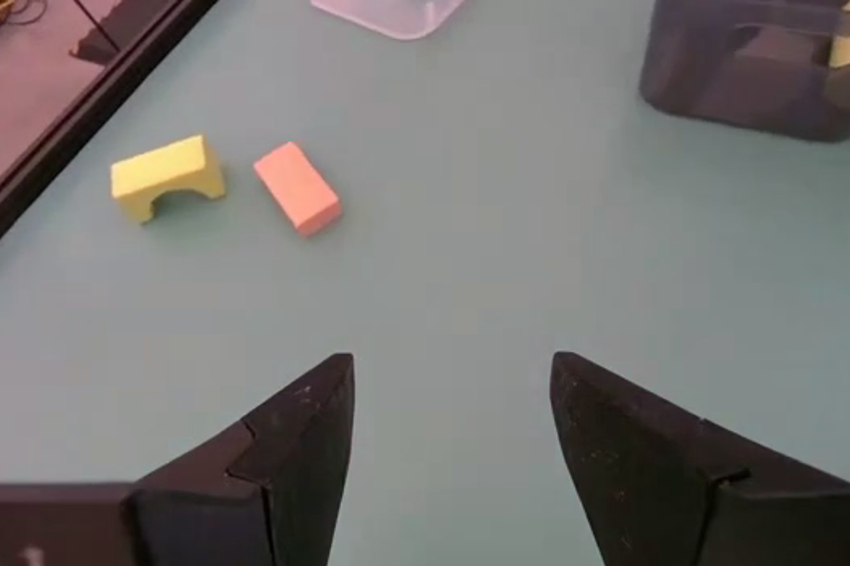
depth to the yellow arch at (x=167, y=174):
12 in.
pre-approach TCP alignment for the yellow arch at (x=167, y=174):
Left 6 in; up 1 in.
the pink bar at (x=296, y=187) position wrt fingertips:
Left 3 in; up 0 in; forward 9 in.
